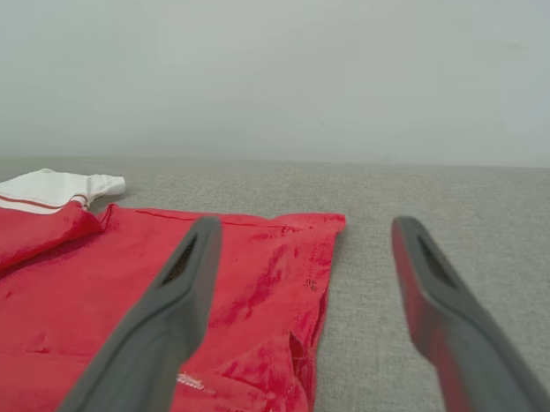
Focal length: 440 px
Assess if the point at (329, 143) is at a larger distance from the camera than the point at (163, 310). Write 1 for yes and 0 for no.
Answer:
1
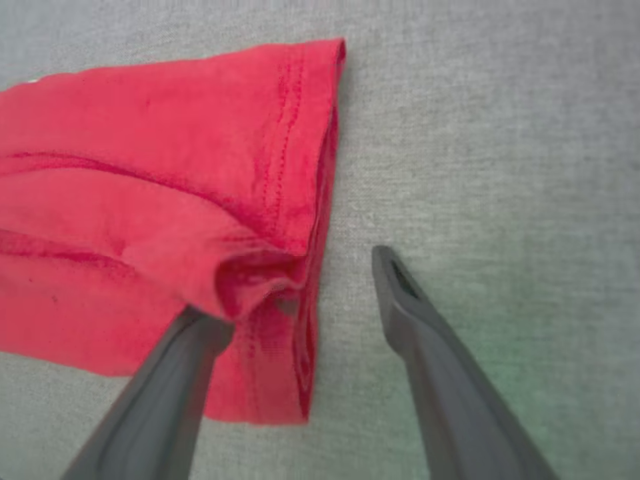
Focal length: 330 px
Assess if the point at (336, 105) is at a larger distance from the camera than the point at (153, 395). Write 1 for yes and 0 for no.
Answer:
1
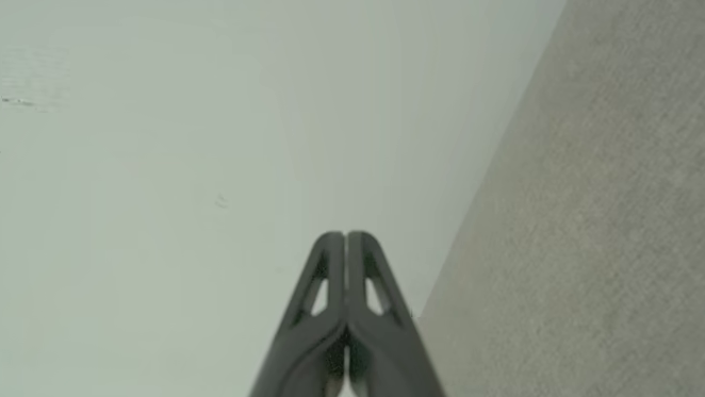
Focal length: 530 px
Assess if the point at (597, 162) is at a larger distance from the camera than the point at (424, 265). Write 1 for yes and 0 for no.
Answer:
0
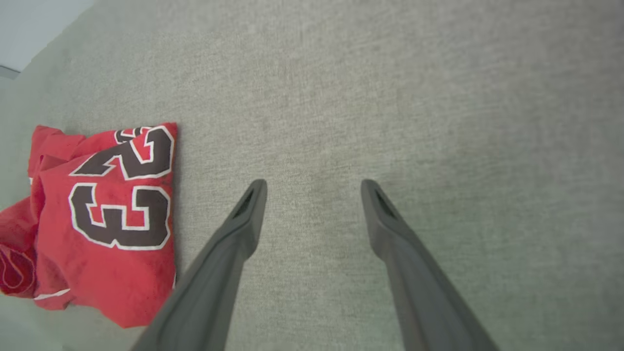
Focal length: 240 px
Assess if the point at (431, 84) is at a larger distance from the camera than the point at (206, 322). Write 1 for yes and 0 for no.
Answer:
1
